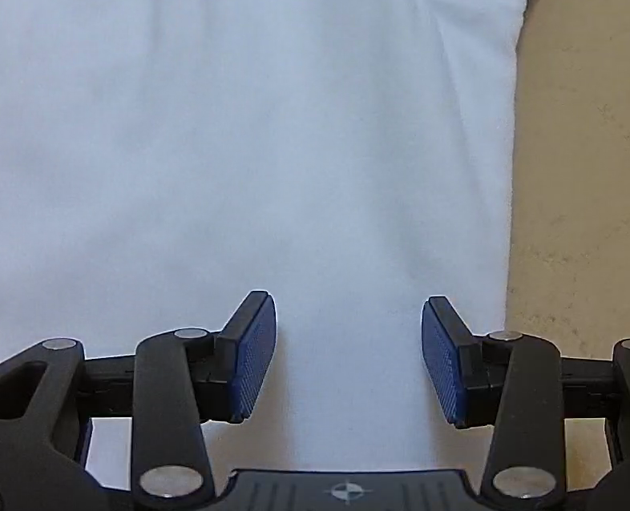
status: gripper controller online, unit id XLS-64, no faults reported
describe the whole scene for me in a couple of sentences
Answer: a black two-fingered gripper with blue textured pads is open at the bottom of the view. below it is a pale, mostly smooth piece of fabric lying on a tan surface, which shows along the right side.
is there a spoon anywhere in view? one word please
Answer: no
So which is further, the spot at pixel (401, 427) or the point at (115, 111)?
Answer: point at (115, 111)
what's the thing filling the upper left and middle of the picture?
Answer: a pale white or light blue cloth
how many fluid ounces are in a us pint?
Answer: there are 16 fluid ounces in a us pint.
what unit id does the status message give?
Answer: the unit id is XLS-64.
